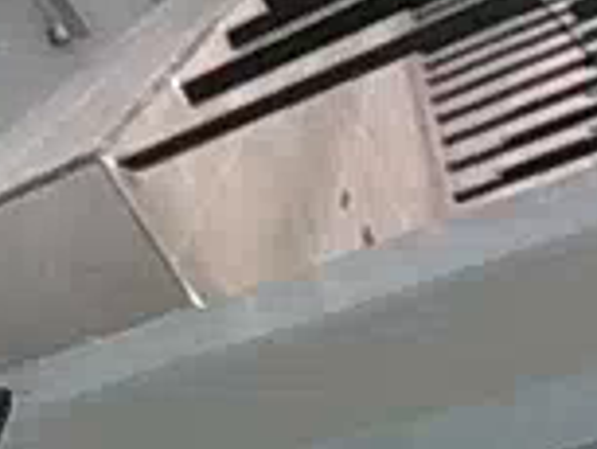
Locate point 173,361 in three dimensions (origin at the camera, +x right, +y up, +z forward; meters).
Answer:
(-0.045, -0.049, 0.315)

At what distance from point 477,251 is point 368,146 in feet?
7.122

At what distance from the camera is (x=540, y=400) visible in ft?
0.948

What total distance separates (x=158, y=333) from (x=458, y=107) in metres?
3.909

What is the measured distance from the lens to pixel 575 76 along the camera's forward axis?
409.5 cm

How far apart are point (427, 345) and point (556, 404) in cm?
4.8

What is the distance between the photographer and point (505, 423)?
0.296 meters

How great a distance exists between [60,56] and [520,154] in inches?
91.10

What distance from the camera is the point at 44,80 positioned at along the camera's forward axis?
1953 millimetres

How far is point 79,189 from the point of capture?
1182 millimetres

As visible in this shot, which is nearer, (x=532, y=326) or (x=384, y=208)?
(x=532, y=326)

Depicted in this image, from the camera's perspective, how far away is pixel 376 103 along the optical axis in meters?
2.739

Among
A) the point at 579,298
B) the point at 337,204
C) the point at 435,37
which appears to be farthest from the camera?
the point at 337,204

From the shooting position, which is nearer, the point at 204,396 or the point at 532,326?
the point at 532,326

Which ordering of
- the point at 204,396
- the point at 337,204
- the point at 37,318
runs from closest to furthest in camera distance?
1. the point at 204,396
2. the point at 37,318
3. the point at 337,204

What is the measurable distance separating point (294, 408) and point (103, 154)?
36.07 inches

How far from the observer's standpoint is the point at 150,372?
0.319m

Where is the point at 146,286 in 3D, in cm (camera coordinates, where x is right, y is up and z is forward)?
(-21.9, -8.7, 124.5)

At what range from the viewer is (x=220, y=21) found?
173.0 centimetres

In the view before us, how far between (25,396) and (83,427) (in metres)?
0.032

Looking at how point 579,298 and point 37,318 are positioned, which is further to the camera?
point 37,318

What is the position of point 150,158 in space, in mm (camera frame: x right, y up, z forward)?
(-210, 96, 1207)

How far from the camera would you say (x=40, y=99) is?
6.239 feet
